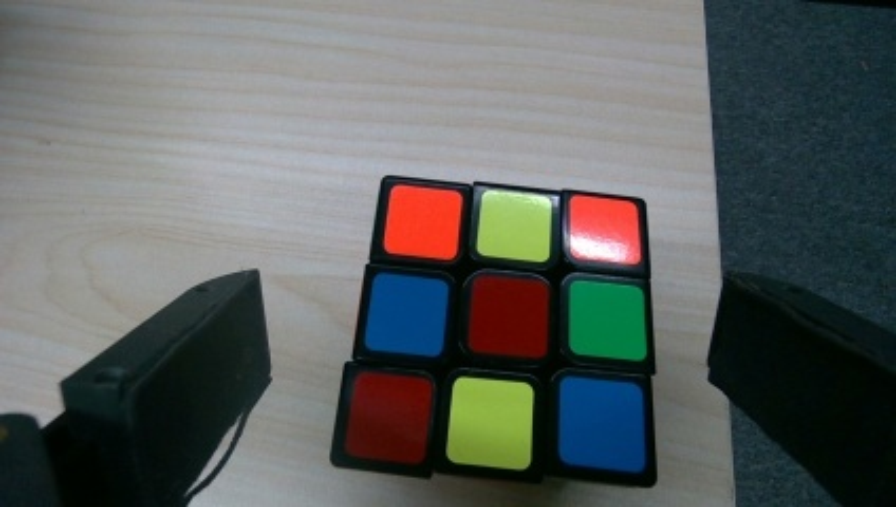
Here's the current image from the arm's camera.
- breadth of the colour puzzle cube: 58 mm.
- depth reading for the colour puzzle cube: 88 mm.
